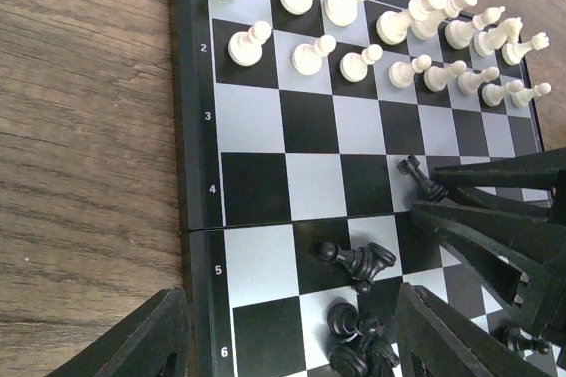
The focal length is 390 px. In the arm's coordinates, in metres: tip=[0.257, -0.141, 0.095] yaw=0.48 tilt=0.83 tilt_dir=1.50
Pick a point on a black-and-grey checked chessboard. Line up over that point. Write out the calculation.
Black-and-grey checked chessboard: at (290, 154)
Going straight down, the gripper lands at: (204, 294)
Error right in the picture: about 0.038 m
Error up in the picture: about 0.062 m
Picture right, in the arm's axes = (cos(yaw), sin(yaw)) = (cos(0.48), sin(0.48)) = (0.887, 0.462)
Picture up, in the arm's axes = (-sin(yaw), cos(yaw)) = (-0.462, 0.887)
Move = error right * picture right + error up * picture up = 0.038 * (0.887, 0.462) + 0.062 * (-0.462, 0.887) = (0.005, 0.073) m
New position = tip + move = (0.257, -0.141) + (0.005, 0.073) = (0.262, -0.068) m
Length of the move = sqrt(0.005^2 + 0.073^2) = 0.073 m
Lined up before moving (within 0.02 m)? 0.073 >= 0.02, so no
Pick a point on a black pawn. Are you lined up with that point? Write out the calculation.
Black pawn: at (432, 191)
Going straight down, the gripper lands at: (204, 294)
Error right in the picture: about 0.122 m
Error up in the picture: about 0.049 m
Picture right, in the arm's axes = (cos(yaw), sin(yaw)) = (cos(0.48), sin(0.48)) = (0.887, 0.462)
Picture up, in the arm's axes = (-sin(yaw), cos(yaw)) = (-0.462, 0.887)
Move = error right * picture right + error up * picture up = 0.122 * (0.887, 0.462) + 0.049 * (-0.462, 0.887) = (0.086, 0.100) m
New position = tip + move = (0.257, -0.141) + (0.086, 0.100) = (0.343, -0.041) m
Length of the move = sqrt(0.086^2 + 0.100^2) = 0.132 m
Lined up (within 0.02 m)? 0.132 >= 0.02, so no
